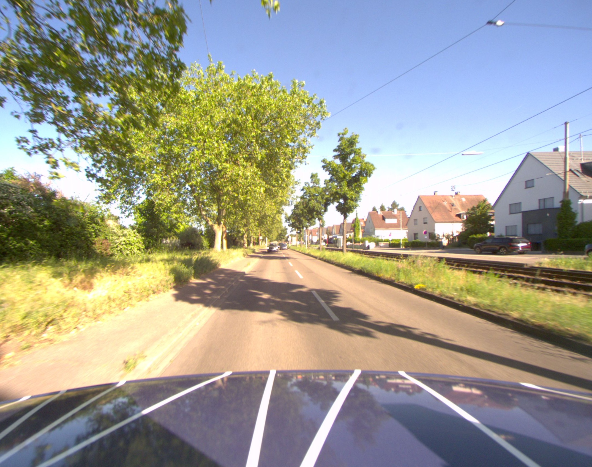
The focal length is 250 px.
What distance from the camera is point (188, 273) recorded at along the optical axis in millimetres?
9210

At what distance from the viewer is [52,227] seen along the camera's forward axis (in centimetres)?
1068

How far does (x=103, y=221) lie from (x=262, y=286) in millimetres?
12417

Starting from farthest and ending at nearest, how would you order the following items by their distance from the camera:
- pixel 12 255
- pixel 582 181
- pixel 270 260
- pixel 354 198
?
pixel 582 181
pixel 270 260
pixel 354 198
pixel 12 255

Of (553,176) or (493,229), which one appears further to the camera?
(493,229)

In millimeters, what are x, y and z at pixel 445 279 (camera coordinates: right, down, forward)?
(4671, 1484, 8371)

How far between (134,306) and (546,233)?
38.8 meters

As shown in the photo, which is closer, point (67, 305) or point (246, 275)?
point (67, 305)

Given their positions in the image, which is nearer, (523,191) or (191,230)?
(191,230)

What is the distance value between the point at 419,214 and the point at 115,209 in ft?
181

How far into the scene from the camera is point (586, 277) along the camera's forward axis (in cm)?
1063

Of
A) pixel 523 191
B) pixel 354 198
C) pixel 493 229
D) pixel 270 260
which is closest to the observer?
pixel 354 198

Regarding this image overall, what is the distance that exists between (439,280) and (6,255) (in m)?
16.1

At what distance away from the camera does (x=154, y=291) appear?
21.3 ft

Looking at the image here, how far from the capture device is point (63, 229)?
1127 cm

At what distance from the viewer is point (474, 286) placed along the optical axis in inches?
267

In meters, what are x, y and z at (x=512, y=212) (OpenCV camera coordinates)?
(27.29, -2.58, 35.03)

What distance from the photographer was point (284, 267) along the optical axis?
15827 millimetres

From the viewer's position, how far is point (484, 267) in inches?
536

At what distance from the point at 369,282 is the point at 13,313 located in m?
9.60

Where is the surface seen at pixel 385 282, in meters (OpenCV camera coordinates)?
(3.14, 1.75, 9.21)

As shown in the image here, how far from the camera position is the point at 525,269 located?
13.2 metres

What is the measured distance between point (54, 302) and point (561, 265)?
18801mm
